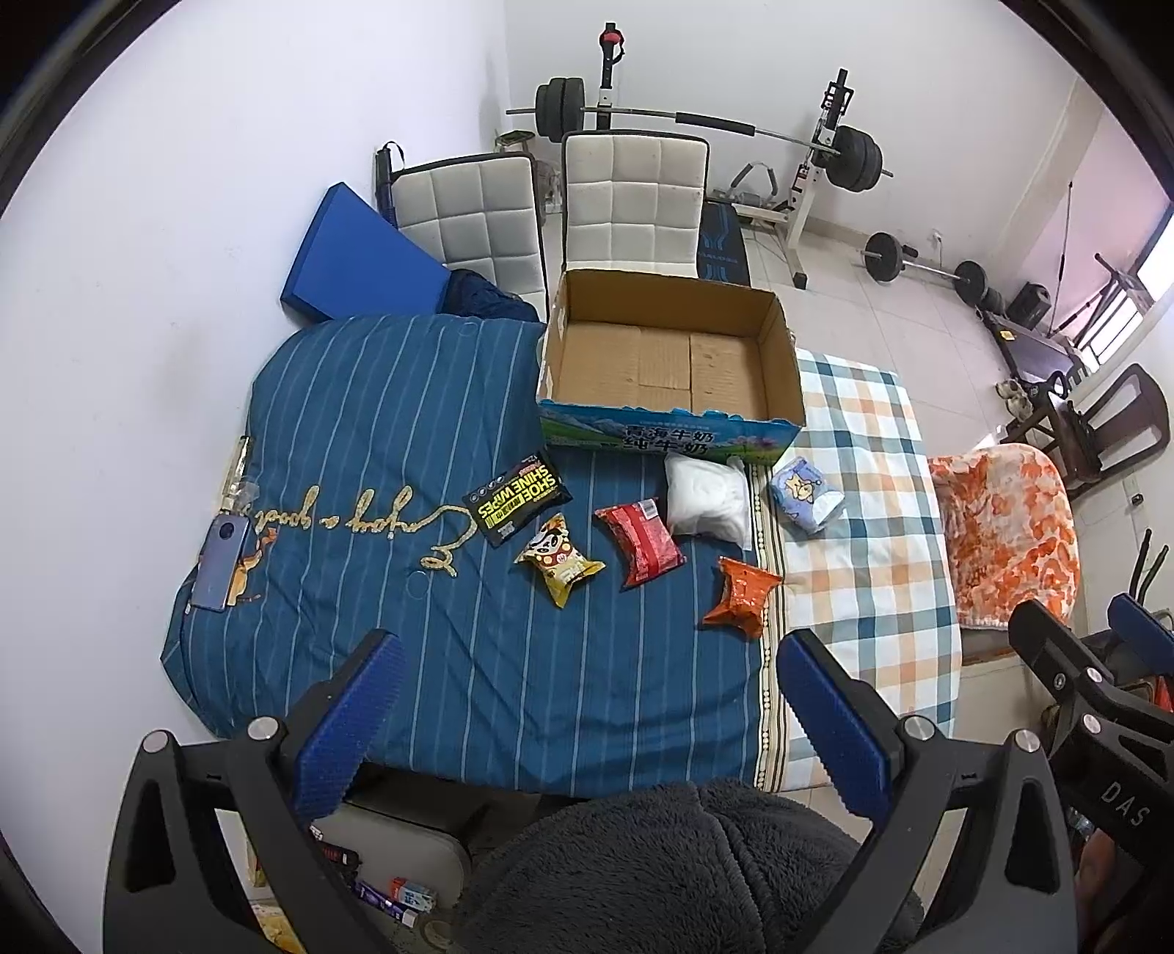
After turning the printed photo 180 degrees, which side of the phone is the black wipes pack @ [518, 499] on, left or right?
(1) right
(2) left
(2)
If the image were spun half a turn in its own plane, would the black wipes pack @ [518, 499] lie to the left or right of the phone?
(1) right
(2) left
(2)
